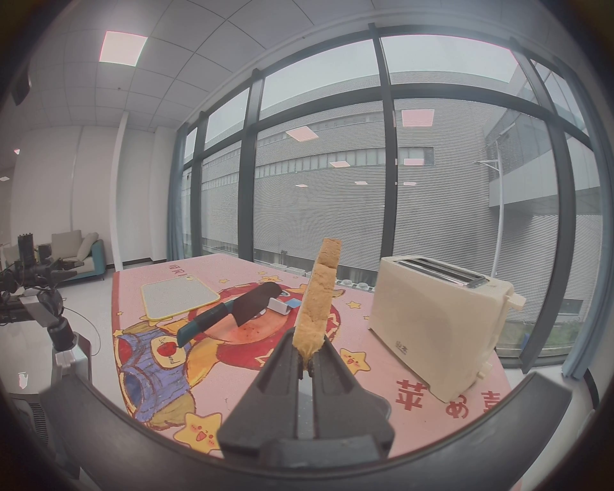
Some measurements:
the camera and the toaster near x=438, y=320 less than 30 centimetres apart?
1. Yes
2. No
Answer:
1
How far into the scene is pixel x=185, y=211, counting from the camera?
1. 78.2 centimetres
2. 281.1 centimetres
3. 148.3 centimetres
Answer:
2
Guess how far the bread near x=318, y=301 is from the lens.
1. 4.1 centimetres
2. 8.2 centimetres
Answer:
2
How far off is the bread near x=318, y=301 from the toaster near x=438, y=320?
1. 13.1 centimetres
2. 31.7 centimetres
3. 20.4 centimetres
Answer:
3
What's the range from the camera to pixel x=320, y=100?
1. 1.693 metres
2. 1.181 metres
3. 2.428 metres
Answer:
2
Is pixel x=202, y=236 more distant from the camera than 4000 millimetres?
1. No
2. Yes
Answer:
1
